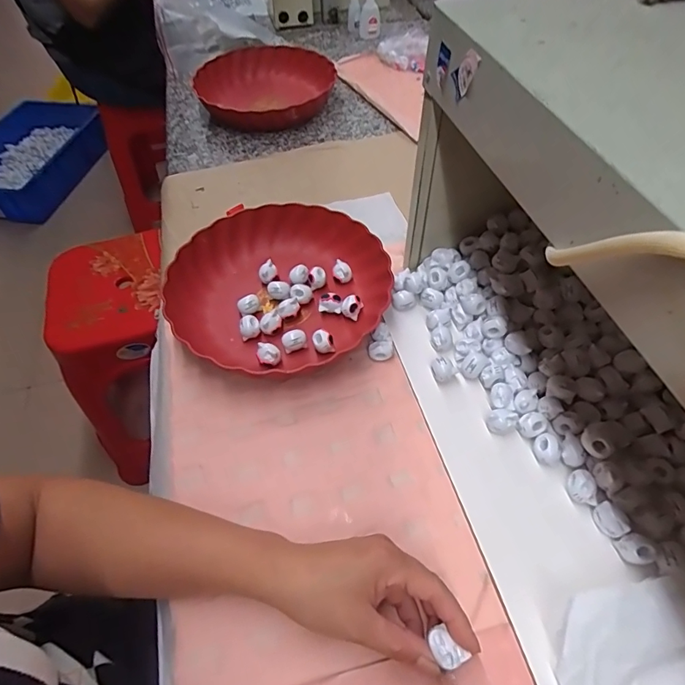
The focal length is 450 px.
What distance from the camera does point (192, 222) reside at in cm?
66.5

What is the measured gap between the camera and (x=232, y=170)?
2.305ft

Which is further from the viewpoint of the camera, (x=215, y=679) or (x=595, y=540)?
(x=595, y=540)

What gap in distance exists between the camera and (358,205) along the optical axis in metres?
0.65

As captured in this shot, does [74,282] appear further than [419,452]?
Yes

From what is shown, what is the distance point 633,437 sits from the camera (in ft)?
1.28

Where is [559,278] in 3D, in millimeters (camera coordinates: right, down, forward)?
(224, -66, 460)

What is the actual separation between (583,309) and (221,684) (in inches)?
17.69

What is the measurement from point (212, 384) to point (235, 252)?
7.15 inches

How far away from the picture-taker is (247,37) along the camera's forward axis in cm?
89.0

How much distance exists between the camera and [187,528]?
32.7 centimetres

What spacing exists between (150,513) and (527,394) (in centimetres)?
33.5

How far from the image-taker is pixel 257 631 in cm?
34.2

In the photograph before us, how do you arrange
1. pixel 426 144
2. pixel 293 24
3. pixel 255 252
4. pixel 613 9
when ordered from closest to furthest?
pixel 613 9, pixel 426 144, pixel 255 252, pixel 293 24

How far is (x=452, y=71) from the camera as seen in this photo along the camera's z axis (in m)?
0.33

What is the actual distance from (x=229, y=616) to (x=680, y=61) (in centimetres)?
52.2

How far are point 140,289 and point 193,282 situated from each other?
1.441 feet

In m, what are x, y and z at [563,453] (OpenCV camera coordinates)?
(0.189, 0.095, 0.381)

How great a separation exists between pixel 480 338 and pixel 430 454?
130 mm

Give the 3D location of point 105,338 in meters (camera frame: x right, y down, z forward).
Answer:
(-0.434, -0.007, 0.815)

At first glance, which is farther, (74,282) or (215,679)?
(74,282)

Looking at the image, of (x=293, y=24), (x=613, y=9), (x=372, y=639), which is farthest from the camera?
(x=293, y=24)

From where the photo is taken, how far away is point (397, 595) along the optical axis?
33.4 cm
